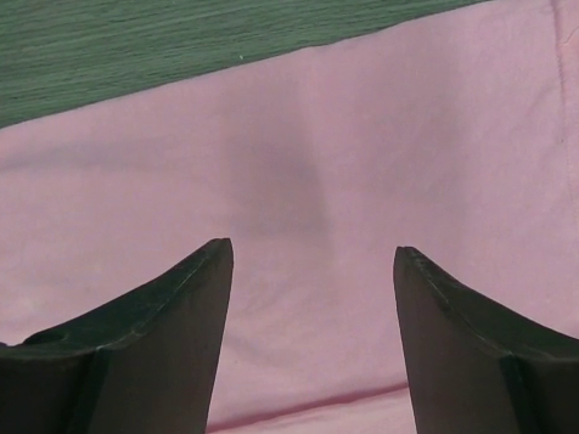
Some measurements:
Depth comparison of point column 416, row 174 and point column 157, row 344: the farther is point column 416, row 174.
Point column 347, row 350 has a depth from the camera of 10.1 in.
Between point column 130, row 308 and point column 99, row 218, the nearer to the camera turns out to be point column 130, row 308.
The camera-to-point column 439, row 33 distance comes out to 9.2 in.
